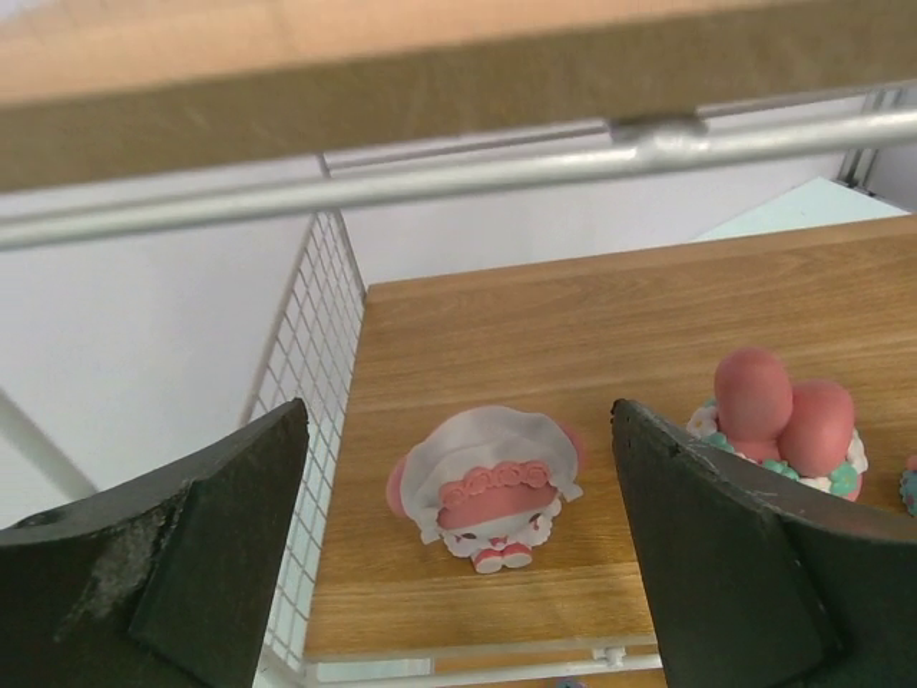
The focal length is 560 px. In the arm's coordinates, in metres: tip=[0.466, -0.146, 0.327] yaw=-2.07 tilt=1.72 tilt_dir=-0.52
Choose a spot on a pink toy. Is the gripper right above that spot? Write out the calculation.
Pink toy: at (482, 486)
Where the gripper would land: (460, 430)
Error right in the image ≈ 0.004 m
Error up in the image ≈ -0.012 m
Image right, in the arm's axes = (cos(yaw), sin(yaw)) = (cos(-2.07), sin(-2.07)) = (-0.479, -0.878)
Image up, in the arm's axes = (-sin(yaw), cos(yaw)) = (0.878, -0.479)
Move = error right × image right + error up × image up = 0.004 × (-0.479, -0.878) + (-0.012) × (0.878, -0.479) = (-0.012, 0.002) m
Goal = tip + move = (0.466, -0.146) + (-0.012, 0.002) = (0.454, -0.144) m
Length of the move = √((-0.012)² + 0.002²) = 0.012 m
Lined up (within 0.02 m)? 0.012 < 0.02, so yes
